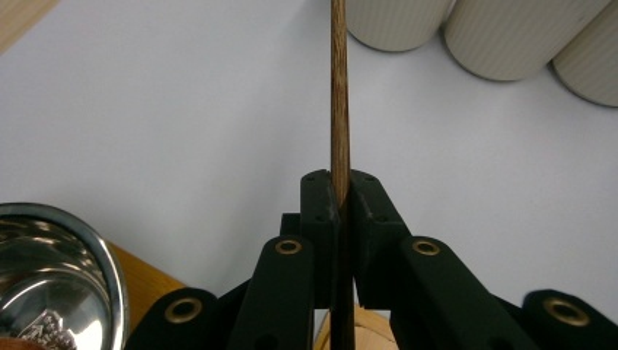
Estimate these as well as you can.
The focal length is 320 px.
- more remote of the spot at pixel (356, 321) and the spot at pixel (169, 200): The spot at pixel (169, 200).
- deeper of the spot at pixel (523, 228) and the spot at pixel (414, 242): The spot at pixel (523, 228).
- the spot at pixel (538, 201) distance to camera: 21.7 cm.
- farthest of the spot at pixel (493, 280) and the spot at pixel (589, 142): The spot at pixel (589, 142).
